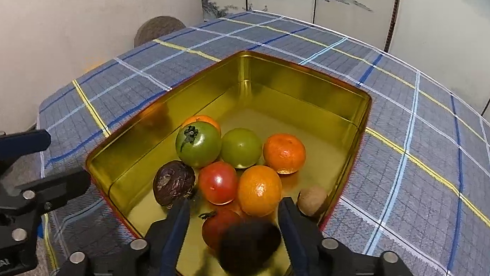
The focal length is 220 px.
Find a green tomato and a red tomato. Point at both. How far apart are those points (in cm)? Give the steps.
Green tomato: pixel (198, 143), depth ≈ 15.6 cm
Red tomato: pixel (218, 182), depth ≈ 16.2 cm
Offset in the image plane ≈ 3.2 cm
Depth offset = 16.2 - 15.6 = 0.6 cm
Straight-line distance = sqrt(offset in the image plane^2 + depth offset^2) = sqrt(3.2^2 + 0.6^2) = 3.3 cm
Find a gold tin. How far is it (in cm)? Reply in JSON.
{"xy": [298, 72], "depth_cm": 24.1}
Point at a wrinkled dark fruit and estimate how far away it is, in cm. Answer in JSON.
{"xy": [173, 184], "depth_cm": 16.0}
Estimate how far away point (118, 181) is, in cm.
19.3
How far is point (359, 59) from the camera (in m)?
0.37
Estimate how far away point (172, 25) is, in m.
1.45
